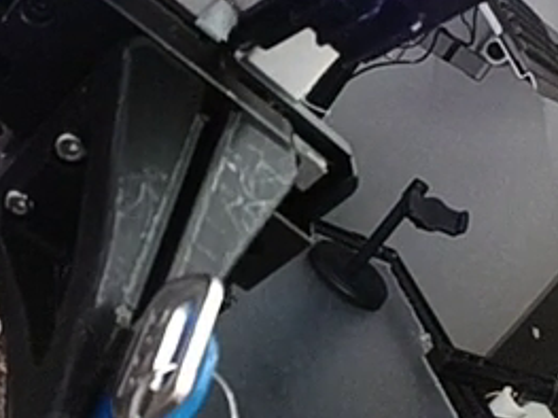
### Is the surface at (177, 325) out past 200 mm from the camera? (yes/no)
No

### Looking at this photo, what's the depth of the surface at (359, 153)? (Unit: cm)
113.1 cm

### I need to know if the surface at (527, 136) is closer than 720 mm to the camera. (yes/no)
No

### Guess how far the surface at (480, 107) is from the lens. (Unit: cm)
117.0 cm

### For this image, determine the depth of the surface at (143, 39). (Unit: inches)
5.7 in

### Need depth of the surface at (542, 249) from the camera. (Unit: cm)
142.7 cm

